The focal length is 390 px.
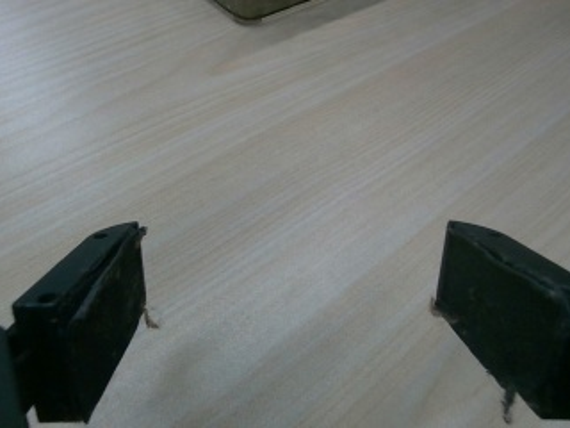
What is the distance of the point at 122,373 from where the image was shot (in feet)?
0.379

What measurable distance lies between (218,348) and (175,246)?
4.2 centimetres

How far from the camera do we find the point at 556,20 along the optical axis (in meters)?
0.276

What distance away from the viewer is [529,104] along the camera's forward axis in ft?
0.706

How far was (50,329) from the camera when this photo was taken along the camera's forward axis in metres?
0.059

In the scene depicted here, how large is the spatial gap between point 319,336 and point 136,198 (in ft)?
0.293

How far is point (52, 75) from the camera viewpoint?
19.5 cm

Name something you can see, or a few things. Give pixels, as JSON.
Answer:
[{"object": "bin", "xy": [259, 9]}]

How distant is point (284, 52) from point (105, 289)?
19.0 centimetres

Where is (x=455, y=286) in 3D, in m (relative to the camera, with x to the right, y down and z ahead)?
(0.040, 0.017, 0.094)

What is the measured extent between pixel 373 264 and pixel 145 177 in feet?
0.327

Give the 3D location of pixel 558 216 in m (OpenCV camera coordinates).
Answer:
(0.116, 0.001, 0.170)

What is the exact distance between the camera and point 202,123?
0.183m

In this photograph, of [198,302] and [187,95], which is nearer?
[198,302]

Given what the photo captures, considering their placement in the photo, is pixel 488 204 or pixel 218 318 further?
pixel 488 204

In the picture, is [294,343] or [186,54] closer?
[294,343]

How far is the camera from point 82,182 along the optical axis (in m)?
0.156

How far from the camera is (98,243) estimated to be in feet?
0.264
